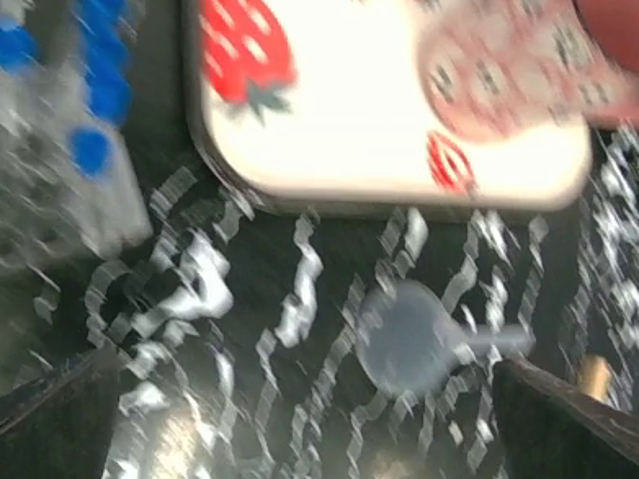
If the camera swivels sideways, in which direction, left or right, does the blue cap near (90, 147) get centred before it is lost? left
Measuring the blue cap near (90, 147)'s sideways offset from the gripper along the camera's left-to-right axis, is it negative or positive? negative
